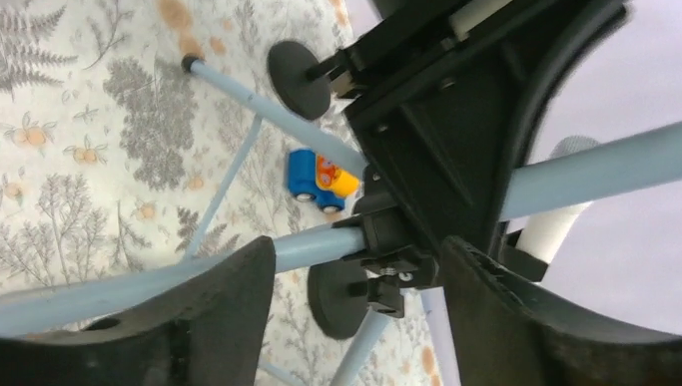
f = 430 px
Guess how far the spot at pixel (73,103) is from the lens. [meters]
0.339 m

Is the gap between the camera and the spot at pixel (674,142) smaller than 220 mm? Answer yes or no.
Yes

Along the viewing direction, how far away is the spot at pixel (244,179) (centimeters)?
45.9 cm

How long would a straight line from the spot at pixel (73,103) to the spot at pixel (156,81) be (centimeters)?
8.1 cm

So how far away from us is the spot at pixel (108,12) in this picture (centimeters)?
38.2 cm

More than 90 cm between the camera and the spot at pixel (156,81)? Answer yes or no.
No

